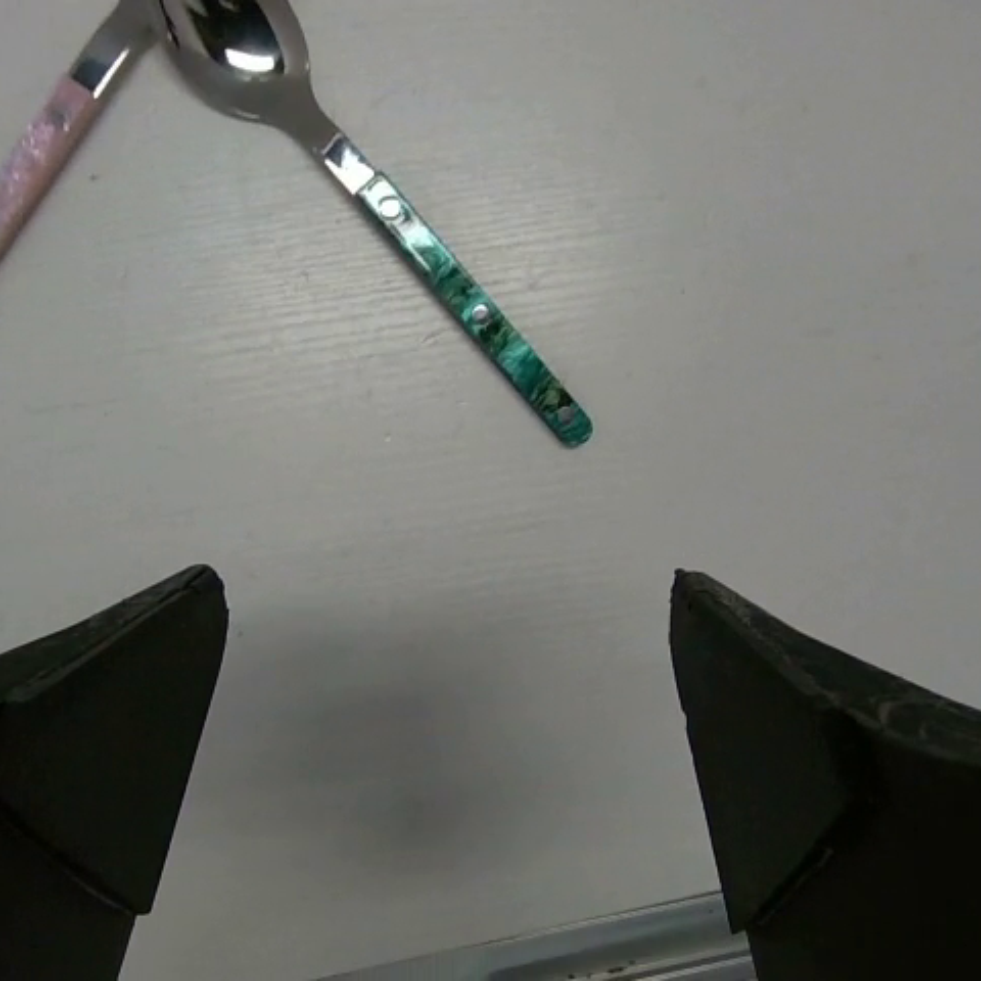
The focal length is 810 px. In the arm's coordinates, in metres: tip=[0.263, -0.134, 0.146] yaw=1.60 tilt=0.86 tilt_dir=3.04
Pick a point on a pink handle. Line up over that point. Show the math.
Pink handle: pixel (60, 127)
Going straight down, the gripper lands at: (400, 532)
Gap right in the picture ≈ -0.109 m
Gap up in the picture ≈ 0.131 m
Picture right, in the arm's axes = (cos(yaw), sin(yaw)) = (cos(1.60), sin(1.60)) = (-0.029, 1.000)
Picture up, in the arm's axes = (-sin(yaw), cos(yaw)) = (-1.000, -0.029)
Move = gap right × picture right + gap up × picture up = -0.109 × (-0.029, 1.000) + 0.131 × (-1.000, -0.029) = (-0.128, -0.113) m
New position = tip + move = (0.263, -0.134) + (-0.128, -0.113) = (0.135, -0.247) m
Distance to move = √((-0.128)² + (-0.113)²) = 0.171 m
Already lined up (within 0.02 m)? 0.171 ≥ 0.02, so no
